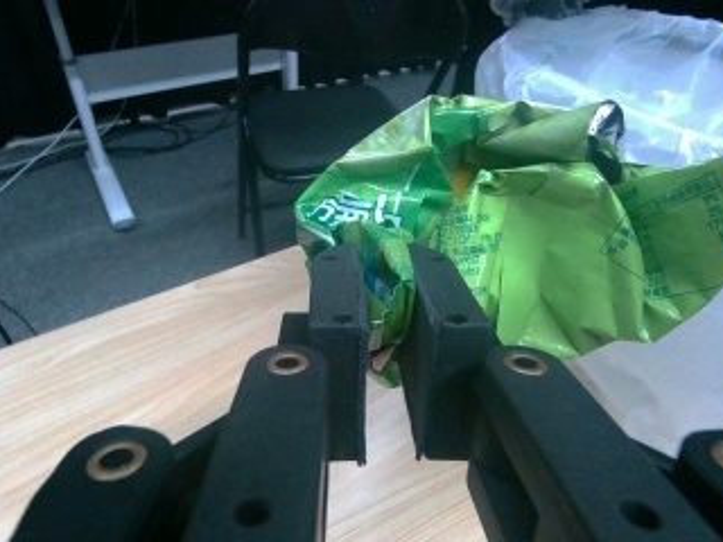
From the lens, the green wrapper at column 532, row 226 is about 5.1 inches away.
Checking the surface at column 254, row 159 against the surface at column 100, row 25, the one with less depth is the surface at column 254, row 159.
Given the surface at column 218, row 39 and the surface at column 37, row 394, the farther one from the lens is the surface at column 218, row 39.
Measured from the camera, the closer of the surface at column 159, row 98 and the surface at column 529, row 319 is the surface at column 529, row 319.
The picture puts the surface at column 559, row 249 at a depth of 5.1 inches.
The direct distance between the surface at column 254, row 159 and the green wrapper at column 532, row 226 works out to 37.1 inches.
